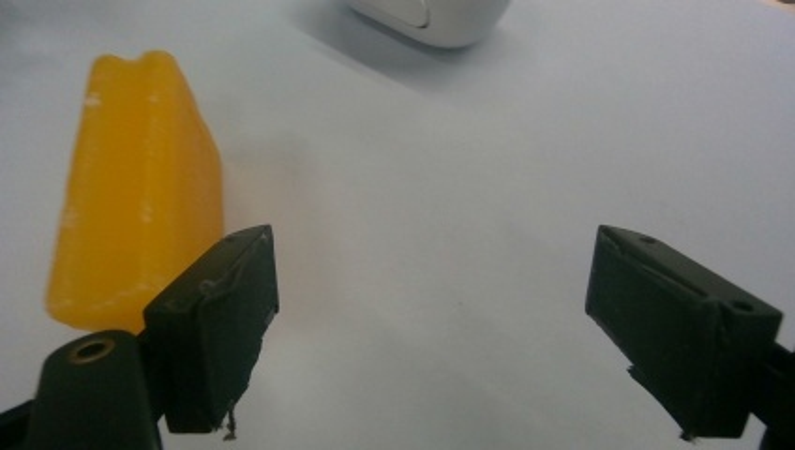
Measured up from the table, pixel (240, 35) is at 0 centimetres.
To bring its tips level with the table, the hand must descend 7 centimetres.
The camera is 17 centimetres above the table.
